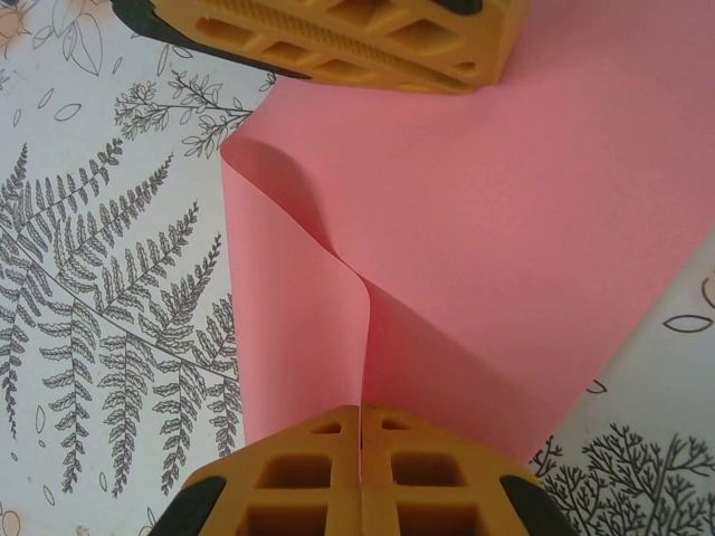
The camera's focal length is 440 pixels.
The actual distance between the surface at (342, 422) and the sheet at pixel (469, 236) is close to 0.04 m.
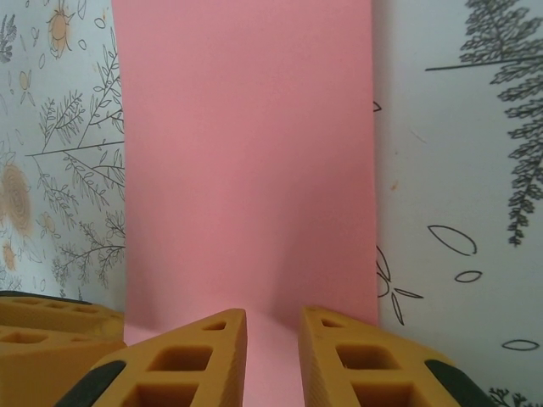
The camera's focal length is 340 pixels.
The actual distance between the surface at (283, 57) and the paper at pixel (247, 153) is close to 0.03 m.
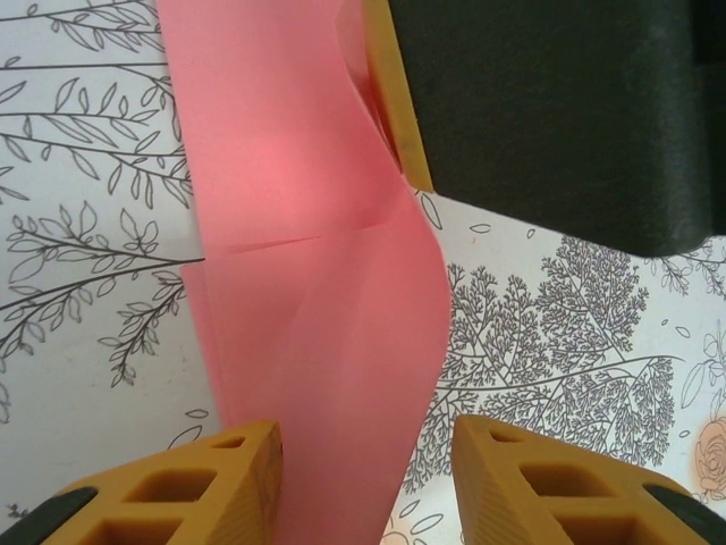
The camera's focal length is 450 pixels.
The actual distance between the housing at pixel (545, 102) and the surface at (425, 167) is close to 0.02 m.
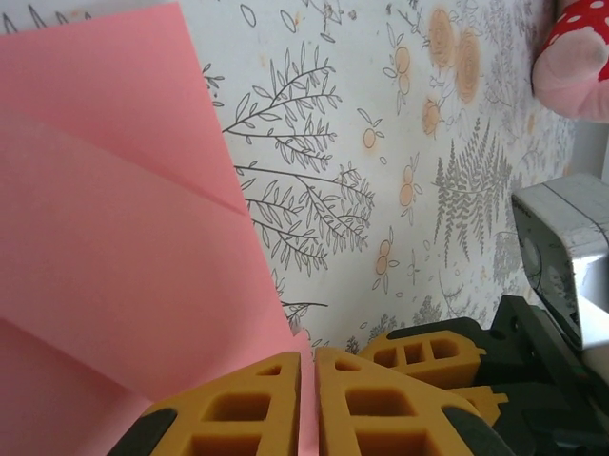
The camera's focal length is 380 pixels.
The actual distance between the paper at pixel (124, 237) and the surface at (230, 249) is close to 0.03 m.
